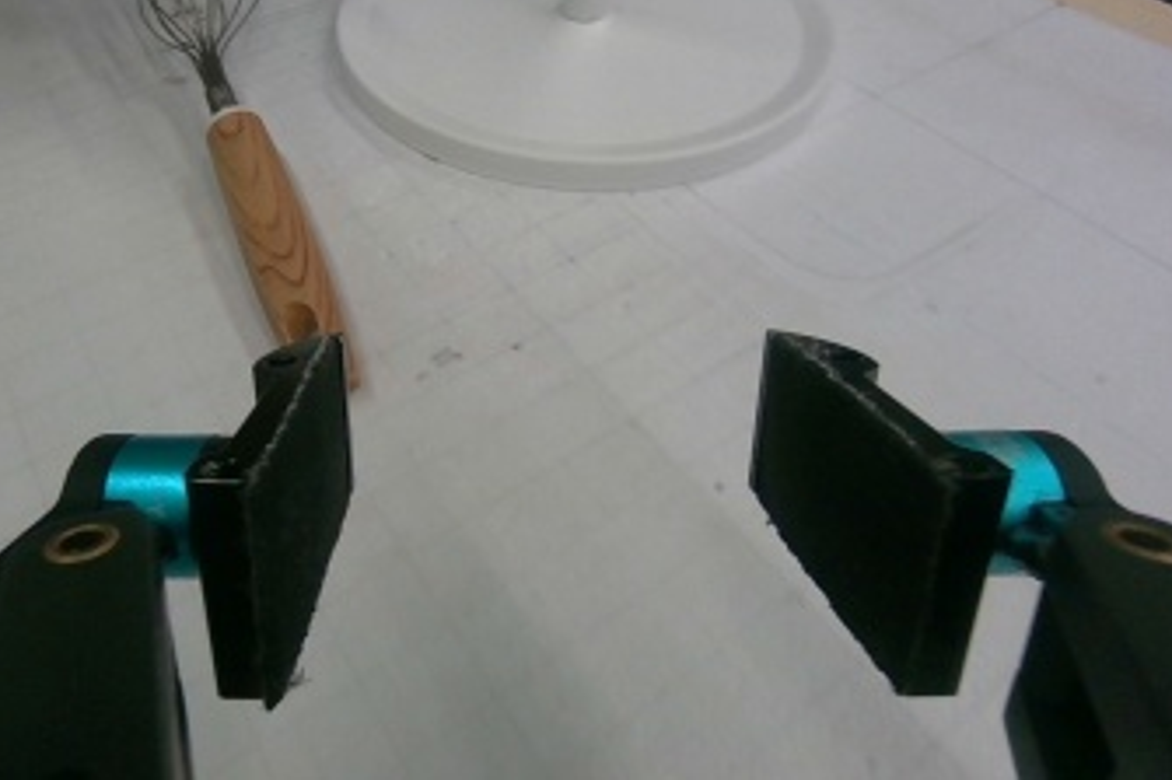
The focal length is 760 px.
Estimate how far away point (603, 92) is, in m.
0.288
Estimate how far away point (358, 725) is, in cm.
16.1
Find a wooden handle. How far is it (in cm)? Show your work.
Position in the image: (278, 246)
Edges: (240, 241), (305, 215)
Size in pixels = sqrt((305 - 240)^2 + (241 - 215)^2) = 70 px
True size ≈ 2.1 cm
Distance from the camera = focal length * true size / size in pixels = 760 * 2.1 / 70 = 22.8 cm
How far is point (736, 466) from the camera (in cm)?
19.8
